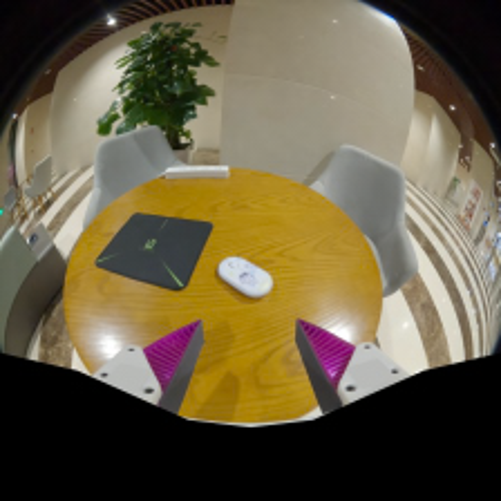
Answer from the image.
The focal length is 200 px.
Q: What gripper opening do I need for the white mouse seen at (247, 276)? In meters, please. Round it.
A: Roughly 0.06 meters.
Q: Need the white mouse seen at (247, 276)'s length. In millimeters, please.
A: I'd put the white mouse seen at (247, 276) at 109 millimeters.
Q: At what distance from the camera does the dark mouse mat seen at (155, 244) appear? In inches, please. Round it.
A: 16 inches from the camera.
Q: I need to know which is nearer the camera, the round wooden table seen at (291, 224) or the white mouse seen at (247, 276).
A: The white mouse is the nearer one.
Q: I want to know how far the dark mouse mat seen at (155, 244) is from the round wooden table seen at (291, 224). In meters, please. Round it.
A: roughly 0.34 meters
